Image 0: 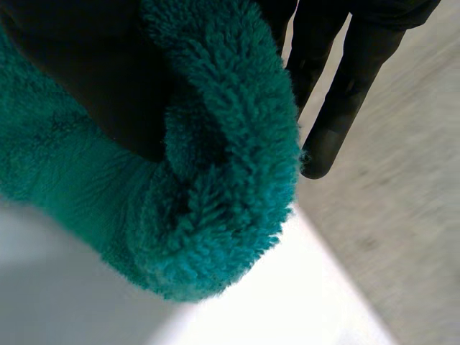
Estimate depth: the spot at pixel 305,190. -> The depth of the spot at pixel 305,190 is 610 millimeters.
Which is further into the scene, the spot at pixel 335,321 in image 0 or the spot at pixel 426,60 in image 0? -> As for the spot at pixel 335,321 in image 0 and the spot at pixel 426,60 in image 0, the farther away is the spot at pixel 426,60 in image 0.
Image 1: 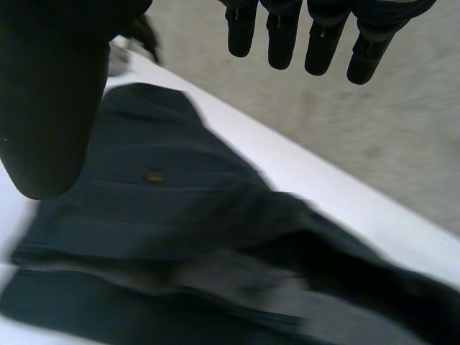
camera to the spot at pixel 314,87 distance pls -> Looking through the camera, the spot at pixel 314,87 is about 643 millimeters away.
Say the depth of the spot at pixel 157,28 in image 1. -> In camera coordinates, the spot at pixel 157,28 in image 1 has a depth of 826 millimeters.
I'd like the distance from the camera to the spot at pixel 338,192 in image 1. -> From the lens, the spot at pixel 338,192 in image 1 is about 529 millimeters away.
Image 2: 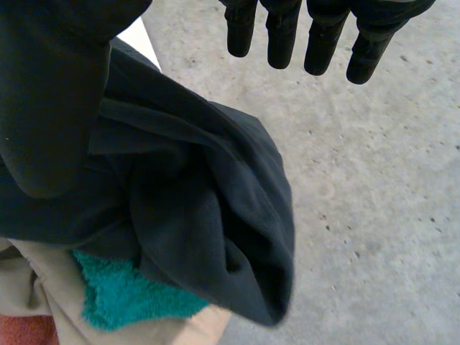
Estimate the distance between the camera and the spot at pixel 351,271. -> The range from the camera to the spot at pixel 351,271 is 548 millimeters.
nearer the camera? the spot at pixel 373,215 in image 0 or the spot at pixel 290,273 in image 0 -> The nearer to the camera, of the spot at pixel 373,215 in image 0 and the spot at pixel 290,273 in image 0, is the spot at pixel 290,273 in image 0.
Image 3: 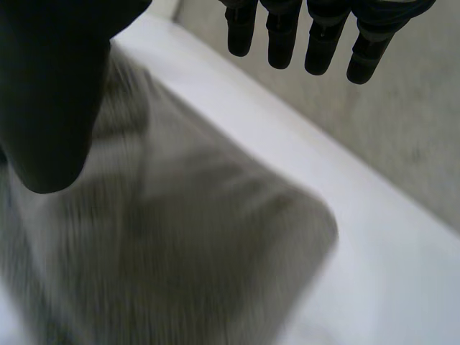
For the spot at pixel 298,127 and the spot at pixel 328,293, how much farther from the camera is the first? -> Compared with the spot at pixel 328,293, the spot at pixel 298,127 is farther from the lens by 428 millimeters.
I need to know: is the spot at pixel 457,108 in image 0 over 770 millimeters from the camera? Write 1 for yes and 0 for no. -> 0
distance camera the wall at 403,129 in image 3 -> The camera is separated from the wall at 403,129 in image 3 by 568 millimeters.
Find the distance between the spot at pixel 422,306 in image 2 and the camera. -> From the lens, the spot at pixel 422,306 in image 2 is about 514 millimeters away.
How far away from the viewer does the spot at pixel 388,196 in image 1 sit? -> The depth at the spot at pixel 388,196 in image 1 is 619 millimeters.
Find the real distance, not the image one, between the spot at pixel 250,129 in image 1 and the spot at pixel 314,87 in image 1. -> A straight line from the spot at pixel 250,129 in image 1 to the spot at pixel 314,87 in image 1 would be 172 millimeters long.
